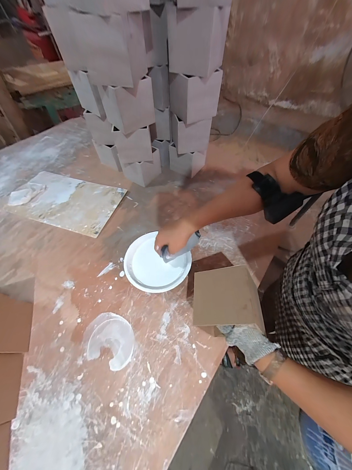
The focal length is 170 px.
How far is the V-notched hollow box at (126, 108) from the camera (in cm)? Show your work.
Edges: (104, 110), (153, 100)
Physical size ~ 14.6 cm
Size in the image = sqrt((153 - 104)**2 + (110 - 100)**2) = 50 px
Distance from the camera = focal length * physical size / size in the image = 170 * 14.6 / 50 = 49.6 cm
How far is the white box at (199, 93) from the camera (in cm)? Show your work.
Edges: (191, 76), (191, 124)
Physical size ~ 14.0 cm
Size in the image = 124 - 76 = 48 px
Distance from the camera = focal length * physical size / size in the image = 170 * 14.0 / 48 = 49.6 cm
